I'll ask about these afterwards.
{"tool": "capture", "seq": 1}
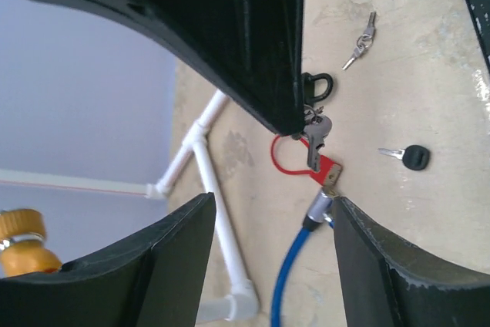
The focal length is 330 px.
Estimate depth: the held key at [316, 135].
16.0 centimetres.

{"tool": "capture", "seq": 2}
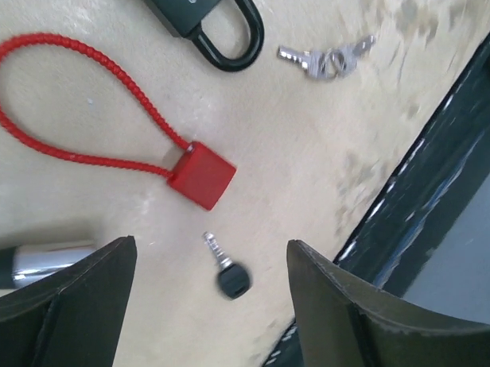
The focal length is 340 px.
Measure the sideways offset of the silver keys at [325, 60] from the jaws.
Right by 7.4 centimetres.

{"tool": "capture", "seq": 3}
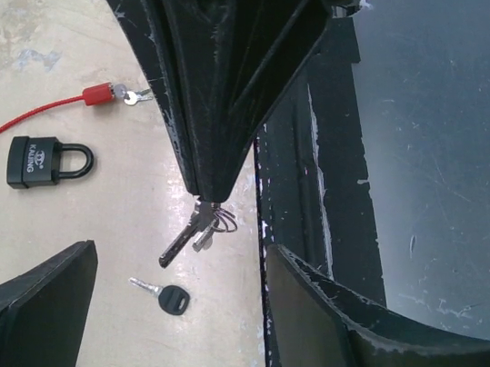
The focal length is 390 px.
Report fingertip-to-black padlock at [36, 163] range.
31.5 centimetres.

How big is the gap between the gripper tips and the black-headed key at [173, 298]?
24.0 centimetres.

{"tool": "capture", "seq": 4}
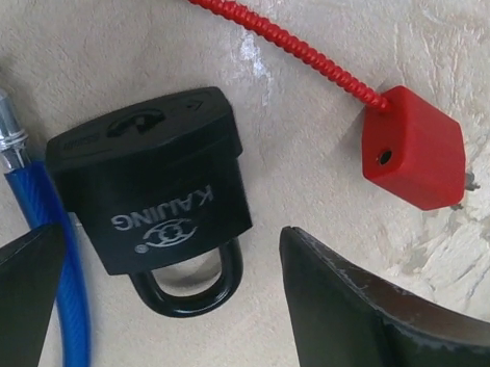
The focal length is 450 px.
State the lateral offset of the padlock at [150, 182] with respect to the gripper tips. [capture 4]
Left by 0.4 centimetres.

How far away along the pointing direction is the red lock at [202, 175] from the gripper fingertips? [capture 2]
6.3 centimetres.

